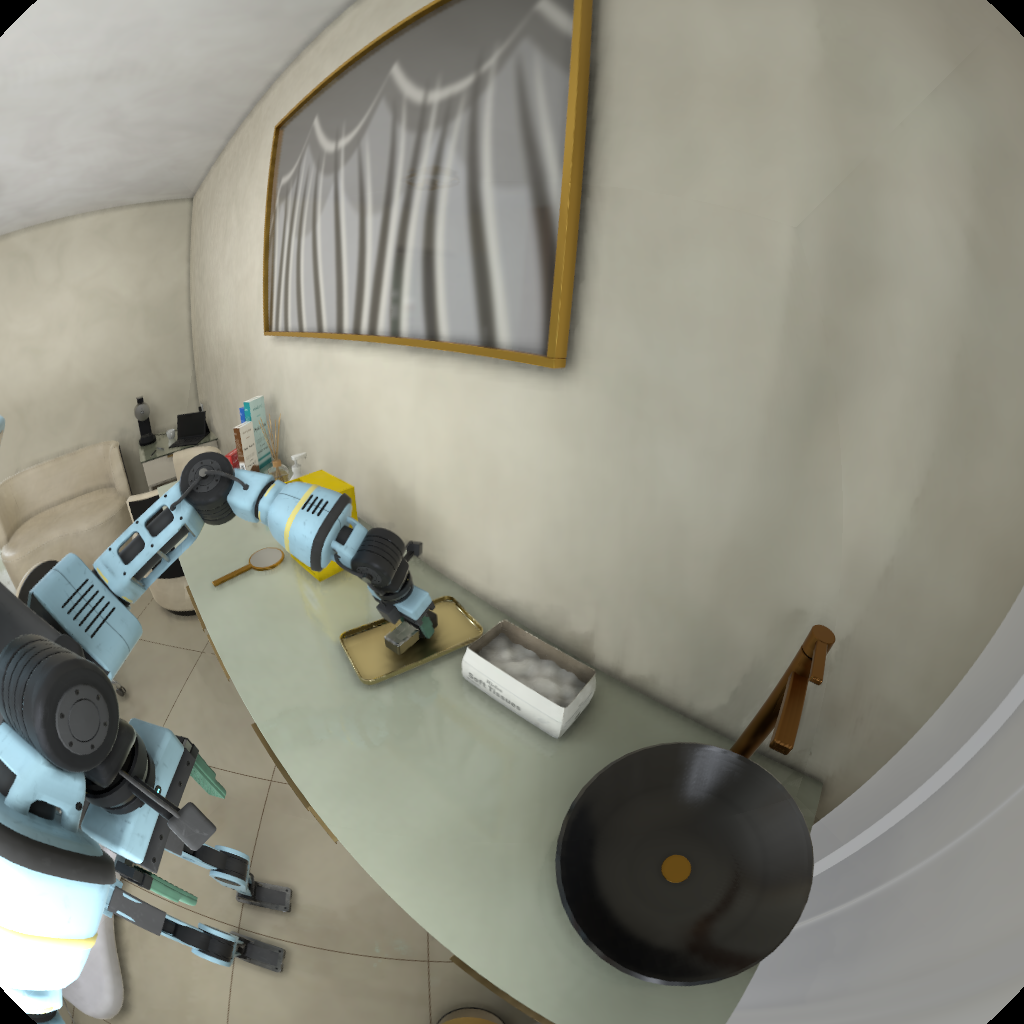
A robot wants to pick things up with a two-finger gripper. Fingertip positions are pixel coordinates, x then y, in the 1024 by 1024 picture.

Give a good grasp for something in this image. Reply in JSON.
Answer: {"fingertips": [[558, 701], [596, 708]]}

